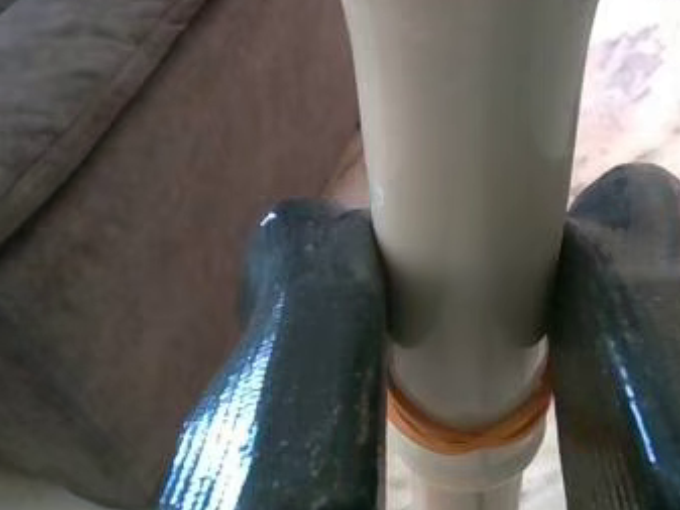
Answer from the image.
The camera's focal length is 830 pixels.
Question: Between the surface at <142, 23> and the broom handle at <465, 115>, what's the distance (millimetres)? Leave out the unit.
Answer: 820

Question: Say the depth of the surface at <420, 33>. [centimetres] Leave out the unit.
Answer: 6.6

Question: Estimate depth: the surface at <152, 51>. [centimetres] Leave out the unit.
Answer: 83.1

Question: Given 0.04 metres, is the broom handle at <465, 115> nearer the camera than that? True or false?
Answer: False

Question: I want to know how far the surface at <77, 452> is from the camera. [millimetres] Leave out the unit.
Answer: 862

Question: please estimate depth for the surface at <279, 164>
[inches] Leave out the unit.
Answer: 41.0

